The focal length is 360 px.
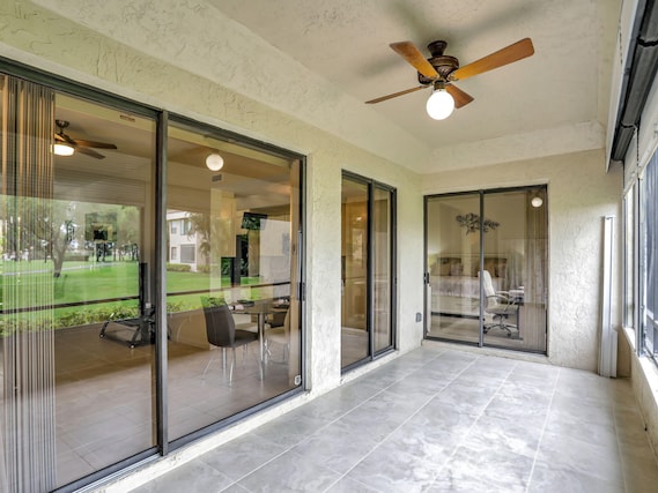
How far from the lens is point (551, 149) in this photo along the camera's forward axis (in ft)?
14.9

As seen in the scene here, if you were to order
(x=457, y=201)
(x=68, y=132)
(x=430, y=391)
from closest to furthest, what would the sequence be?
(x=68, y=132)
(x=430, y=391)
(x=457, y=201)

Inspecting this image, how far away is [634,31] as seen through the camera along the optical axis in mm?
1722

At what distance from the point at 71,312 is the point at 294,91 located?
2.40 meters

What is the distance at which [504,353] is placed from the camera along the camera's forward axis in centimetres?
489

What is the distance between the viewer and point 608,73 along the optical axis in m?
3.05

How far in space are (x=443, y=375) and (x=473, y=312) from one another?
1.60 meters

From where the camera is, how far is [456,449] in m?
2.58

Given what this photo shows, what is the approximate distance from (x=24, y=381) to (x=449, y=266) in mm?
5090

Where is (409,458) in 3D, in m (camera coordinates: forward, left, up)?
(2.47, -0.57, -1.48)

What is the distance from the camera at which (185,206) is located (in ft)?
9.87

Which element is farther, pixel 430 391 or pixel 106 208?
pixel 430 391

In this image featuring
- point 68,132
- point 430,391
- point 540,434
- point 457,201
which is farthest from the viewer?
point 457,201

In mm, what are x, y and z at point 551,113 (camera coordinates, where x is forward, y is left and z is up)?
(4049, -2560, 1531)

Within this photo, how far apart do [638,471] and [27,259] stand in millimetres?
3880

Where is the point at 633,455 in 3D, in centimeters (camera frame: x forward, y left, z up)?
(247, -216, -148)

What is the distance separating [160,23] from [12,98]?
93cm

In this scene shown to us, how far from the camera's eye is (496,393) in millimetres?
3626

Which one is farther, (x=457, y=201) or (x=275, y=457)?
(x=457, y=201)

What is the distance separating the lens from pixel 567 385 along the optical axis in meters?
3.84

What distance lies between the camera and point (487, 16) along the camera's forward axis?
7.94ft

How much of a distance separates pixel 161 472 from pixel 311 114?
10.1 ft
